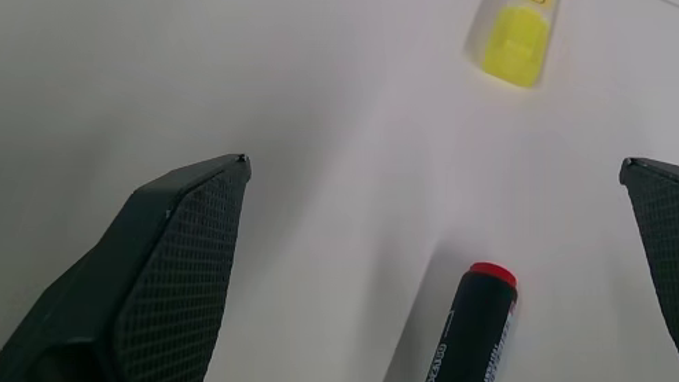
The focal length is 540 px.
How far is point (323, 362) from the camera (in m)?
0.166
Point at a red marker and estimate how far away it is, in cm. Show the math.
Position in the image: (455, 377)
Endpoints: (434, 356), (494, 375)
Size in pixels = √((494 − 434)² + (375 − 356)²) = 63 px
True size ≈ 1.9 cm
Distance from the camera = focal length × true size / size in pixels = 540 × 1.9 / 63 = 16.3 cm
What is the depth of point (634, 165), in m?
0.101
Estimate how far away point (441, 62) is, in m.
0.257
